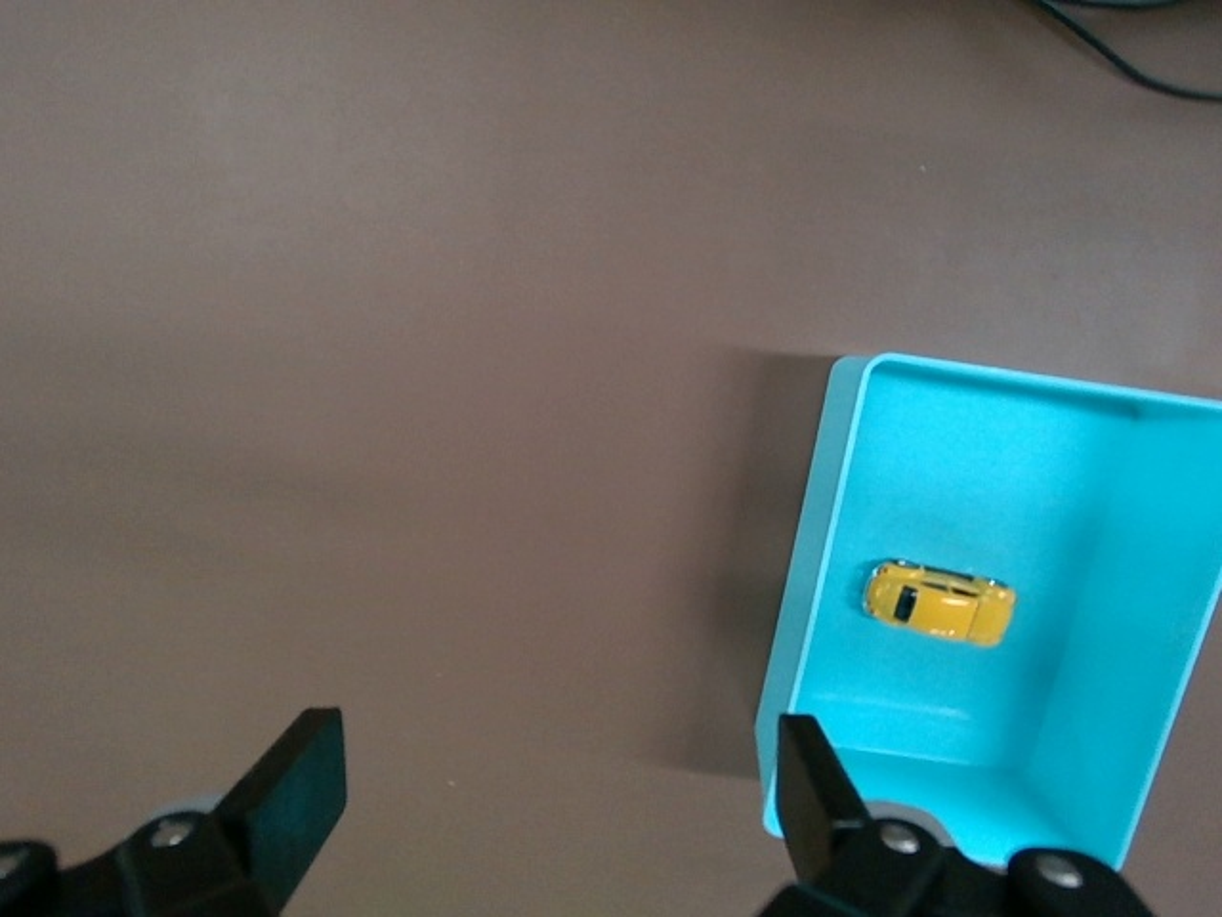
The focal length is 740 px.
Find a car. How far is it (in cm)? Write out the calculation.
Pixel: (938, 602)
Endpoints: (867, 589), (1011, 618)
Size in the image = sqrt((1011 - 867)**2 + (618 - 589)**2) = 147 px
True size ~ 10.4 cm
Distance from the camera = focal length * true size / size in the image = 740 * 10.4 / 147 = 52.4 cm
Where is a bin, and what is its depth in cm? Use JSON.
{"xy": [821, 556], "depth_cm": 44.1}
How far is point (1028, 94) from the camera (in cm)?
47.6
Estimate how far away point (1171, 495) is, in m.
0.477
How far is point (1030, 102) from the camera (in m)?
0.477
